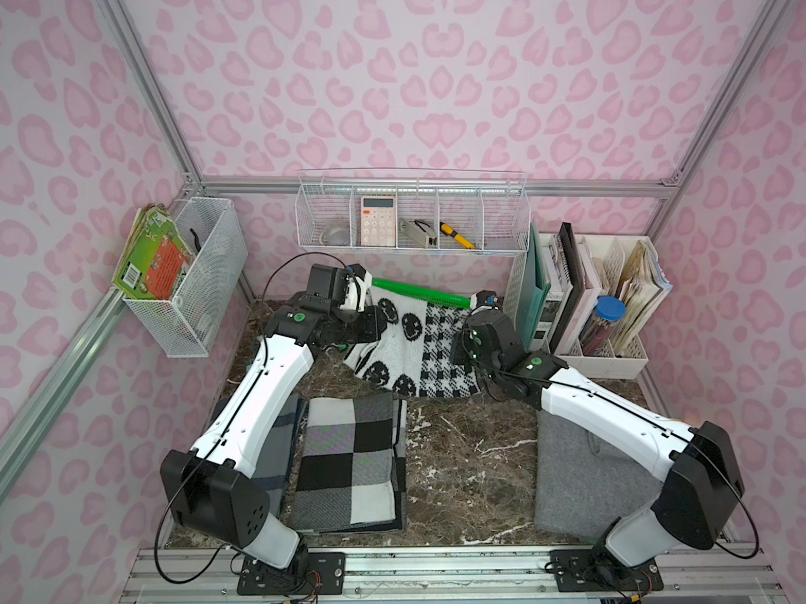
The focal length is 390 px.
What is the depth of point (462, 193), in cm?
96.4
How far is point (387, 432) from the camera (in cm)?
92.1
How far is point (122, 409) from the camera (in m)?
0.751
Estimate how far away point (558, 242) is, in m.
0.960
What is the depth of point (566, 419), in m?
0.562
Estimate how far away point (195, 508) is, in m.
0.456
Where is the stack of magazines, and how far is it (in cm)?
(644, 284), 88.8 cm
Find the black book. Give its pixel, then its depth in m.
(566, 235), 0.935 m
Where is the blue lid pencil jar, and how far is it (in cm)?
(596, 339), 98.1 cm
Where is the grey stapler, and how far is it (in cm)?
(426, 237), 90.9 cm
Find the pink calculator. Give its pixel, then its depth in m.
(378, 212), 0.964 m
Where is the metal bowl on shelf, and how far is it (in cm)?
(334, 236), 96.3 cm
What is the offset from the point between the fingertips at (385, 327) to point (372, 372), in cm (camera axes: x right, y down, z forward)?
-2.4, 9.1, -1.9
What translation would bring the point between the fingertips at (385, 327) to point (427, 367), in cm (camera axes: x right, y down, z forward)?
9.0, 8.8, 4.7
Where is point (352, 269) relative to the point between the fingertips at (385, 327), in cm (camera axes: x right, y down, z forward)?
-5.4, -10.7, -8.0
